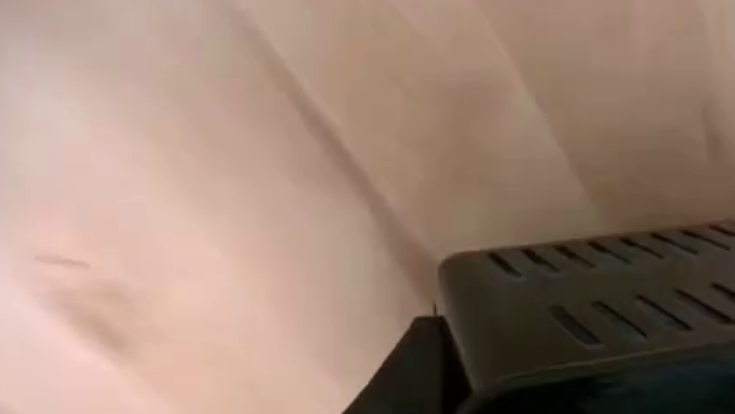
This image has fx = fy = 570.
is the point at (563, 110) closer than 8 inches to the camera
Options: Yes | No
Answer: Yes
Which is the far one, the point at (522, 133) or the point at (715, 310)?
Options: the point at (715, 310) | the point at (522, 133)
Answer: the point at (522, 133)
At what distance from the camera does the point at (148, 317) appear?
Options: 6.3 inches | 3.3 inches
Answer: 6.3 inches
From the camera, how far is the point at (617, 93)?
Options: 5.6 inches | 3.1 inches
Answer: 5.6 inches
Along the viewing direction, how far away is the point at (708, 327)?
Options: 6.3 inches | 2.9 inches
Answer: 2.9 inches
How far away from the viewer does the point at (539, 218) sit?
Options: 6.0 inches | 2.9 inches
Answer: 6.0 inches
